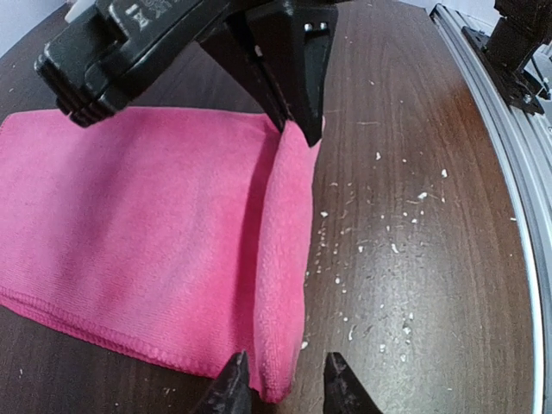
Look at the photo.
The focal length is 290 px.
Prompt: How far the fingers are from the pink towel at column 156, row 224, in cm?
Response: roughly 10.2 cm

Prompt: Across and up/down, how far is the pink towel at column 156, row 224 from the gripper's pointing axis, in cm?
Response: 7.1 cm to the left / 2.1 cm up

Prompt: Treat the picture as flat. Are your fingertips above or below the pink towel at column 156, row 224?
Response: below

